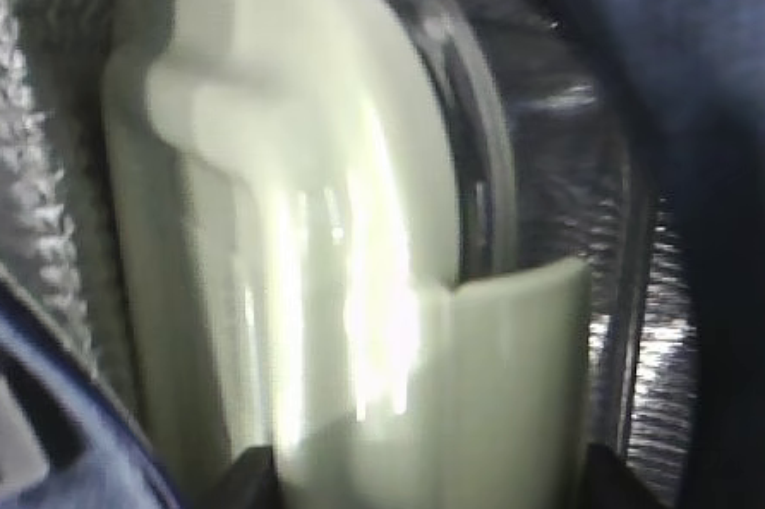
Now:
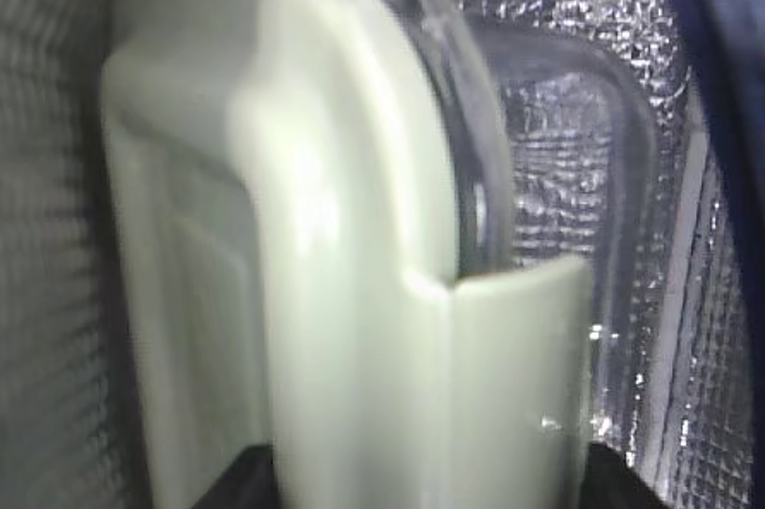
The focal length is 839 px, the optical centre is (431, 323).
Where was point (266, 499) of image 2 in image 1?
on the gripper
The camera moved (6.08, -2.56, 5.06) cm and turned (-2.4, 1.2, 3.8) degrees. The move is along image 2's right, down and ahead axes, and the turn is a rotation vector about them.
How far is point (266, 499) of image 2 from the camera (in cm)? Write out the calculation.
Match in image 1: it moves with the camera, so can't triangulate
Estimated depth: about 10.9 cm
